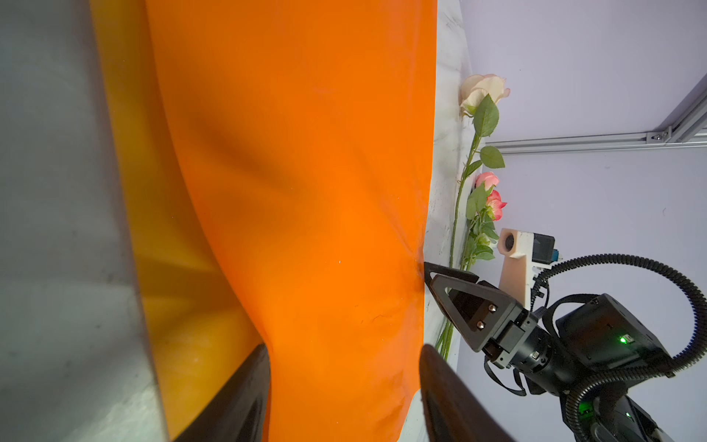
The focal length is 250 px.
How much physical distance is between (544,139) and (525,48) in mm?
356

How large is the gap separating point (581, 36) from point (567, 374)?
493 mm

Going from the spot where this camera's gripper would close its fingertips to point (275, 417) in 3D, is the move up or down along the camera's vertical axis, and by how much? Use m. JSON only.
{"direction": "down", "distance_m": 0.054}

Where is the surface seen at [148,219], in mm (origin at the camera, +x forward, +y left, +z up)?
(86, 69, -1)

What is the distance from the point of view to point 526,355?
28.2cm

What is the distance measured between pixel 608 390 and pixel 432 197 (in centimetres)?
26.5

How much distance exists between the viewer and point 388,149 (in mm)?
196

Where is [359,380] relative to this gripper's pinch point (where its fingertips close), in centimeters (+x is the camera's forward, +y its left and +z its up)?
(10.2, -1.0, -7.0)

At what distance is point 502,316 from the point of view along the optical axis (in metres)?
0.26

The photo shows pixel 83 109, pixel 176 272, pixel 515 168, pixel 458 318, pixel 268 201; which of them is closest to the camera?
pixel 83 109

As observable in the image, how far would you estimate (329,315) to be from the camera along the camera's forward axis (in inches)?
6.26

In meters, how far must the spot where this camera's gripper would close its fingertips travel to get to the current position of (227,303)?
0.06

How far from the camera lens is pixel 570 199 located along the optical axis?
2.195 ft

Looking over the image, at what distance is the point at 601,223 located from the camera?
627 millimetres

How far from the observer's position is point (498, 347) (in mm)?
267

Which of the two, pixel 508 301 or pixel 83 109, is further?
pixel 508 301

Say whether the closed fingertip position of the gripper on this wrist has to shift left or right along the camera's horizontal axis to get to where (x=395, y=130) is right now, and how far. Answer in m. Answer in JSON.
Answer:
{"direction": "right", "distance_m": 0.040}

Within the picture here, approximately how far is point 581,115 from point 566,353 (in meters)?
0.58

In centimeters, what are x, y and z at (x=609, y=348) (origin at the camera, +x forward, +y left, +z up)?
(25.1, -26.6, -12.4)

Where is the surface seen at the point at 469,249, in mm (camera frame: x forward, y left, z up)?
(592, -291, -70)

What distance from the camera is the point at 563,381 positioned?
0.28 meters

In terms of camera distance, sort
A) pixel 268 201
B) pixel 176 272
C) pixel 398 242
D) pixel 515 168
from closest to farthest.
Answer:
pixel 176 272
pixel 268 201
pixel 398 242
pixel 515 168

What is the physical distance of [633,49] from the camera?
16.50 inches

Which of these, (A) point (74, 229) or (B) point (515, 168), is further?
(B) point (515, 168)

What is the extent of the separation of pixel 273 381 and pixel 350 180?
0.12 m

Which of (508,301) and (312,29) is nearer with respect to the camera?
(312,29)

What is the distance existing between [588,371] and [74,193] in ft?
1.40
